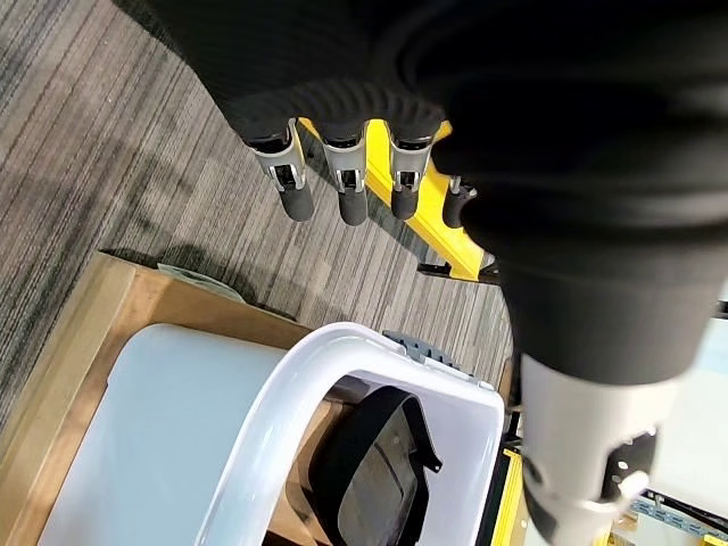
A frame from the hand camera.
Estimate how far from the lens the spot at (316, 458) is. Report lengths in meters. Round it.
0.26 meters.
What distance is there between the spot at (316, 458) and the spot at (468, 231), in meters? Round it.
It comes to 0.24 meters.
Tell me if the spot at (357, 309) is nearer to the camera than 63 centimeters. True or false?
False
